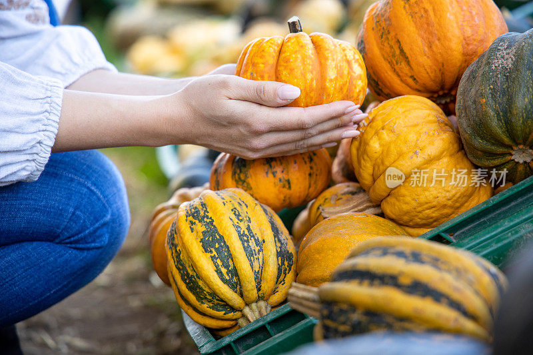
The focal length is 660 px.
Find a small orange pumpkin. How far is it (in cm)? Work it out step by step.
Pixel: (307, 66)
Edges: (243, 51), (366, 79)
Span in the image = √((366 - 243)² + (79 - 51)²) = 126 px
Actual span ≈ 13.5 cm
Depth = focal length × actual span / span in the image = 660 × 13.5 / 126 = 70.7 cm
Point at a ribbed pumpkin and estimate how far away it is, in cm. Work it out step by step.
Pixel: (411, 290)
Edges: (291, 300), (505, 286)
Span in the image = √((505 - 291)² + (300 - 286)²) = 214 px
Actual span ≈ 15.9 cm
Depth = focal length × actual span / span in the image = 660 × 15.9 / 214 = 49.0 cm
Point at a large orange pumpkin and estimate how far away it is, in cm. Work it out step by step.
Pixel: (415, 164)
Edges: (372, 110), (456, 214)
Span in the image = √((456 - 372)² + (214 - 110)²) = 134 px
Actual span ≈ 14.0 cm
Depth = focal length × actual span / span in the image = 660 × 14.0 / 134 = 69.0 cm
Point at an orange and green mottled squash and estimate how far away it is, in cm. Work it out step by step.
Pixel: (229, 259)
Edges: (218, 191), (240, 326)
Span in the image = √((240 - 218)² + (326 - 191)²) = 137 px
Actual span ≈ 13.9 cm
Depth = focal length × actual span / span in the image = 660 × 13.9 / 137 = 67.0 cm
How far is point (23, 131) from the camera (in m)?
0.664
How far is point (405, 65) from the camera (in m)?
0.749
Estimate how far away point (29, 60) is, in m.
0.850
